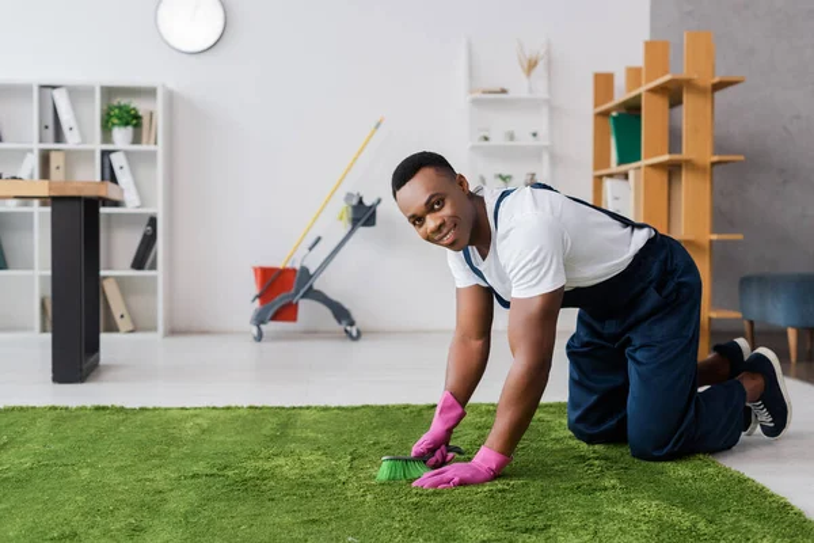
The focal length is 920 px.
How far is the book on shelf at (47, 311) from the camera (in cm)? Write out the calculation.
Opposite edges: (46, 295), (48, 332)
Real span ~ 21.2 cm
Apparent span = sqrt((48 - 46)**2 + (332 - 295)**2) = 37 px
Distance from the camera = focal length * real span / apparent span = 920 * 21.2 / 37 = 527.1 cm
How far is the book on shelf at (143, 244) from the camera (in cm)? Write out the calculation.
Opposite edges: (155, 216), (135, 270)
Real span ~ 32.9 cm
Apparent span = sqrt((155 - 135)**2 + (270 - 216)**2) = 58 px
Distance from the camera = focal length * real span / apparent span = 920 * 32.9 / 58 = 521.9 cm
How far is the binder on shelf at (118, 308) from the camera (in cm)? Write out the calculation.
Opposite edges: (106, 277), (127, 332)
Real span ~ 34.2 cm
Apparent span = sqrt((127 - 106)**2 + (332 - 277)**2) = 59 px
Distance from the camera = focal length * real span / apparent span = 920 * 34.2 / 59 = 533.3 cm
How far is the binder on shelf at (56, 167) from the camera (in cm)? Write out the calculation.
Opposite edges: (57, 150), (57, 180)
Real span ~ 17.1 cm
Apparent span = 180 - 150 = 30 px
Distance from the camera = focal length * real span / apparent span = 920 * 17.1 / 30 = 524.4 cm
